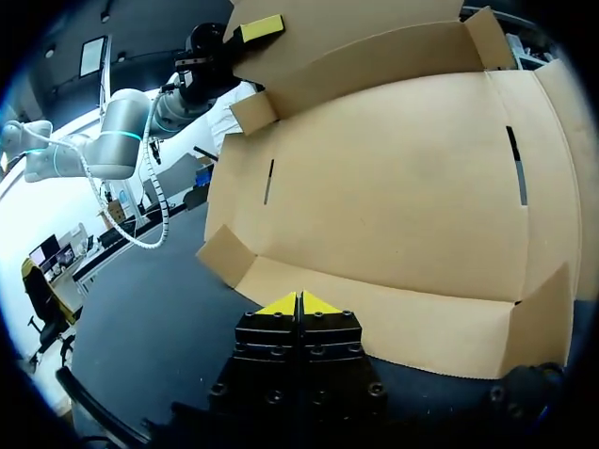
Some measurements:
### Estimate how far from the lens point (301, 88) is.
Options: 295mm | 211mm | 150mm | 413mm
150mm

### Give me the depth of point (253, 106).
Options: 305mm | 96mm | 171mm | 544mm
171mm

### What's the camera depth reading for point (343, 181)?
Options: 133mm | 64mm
133mm

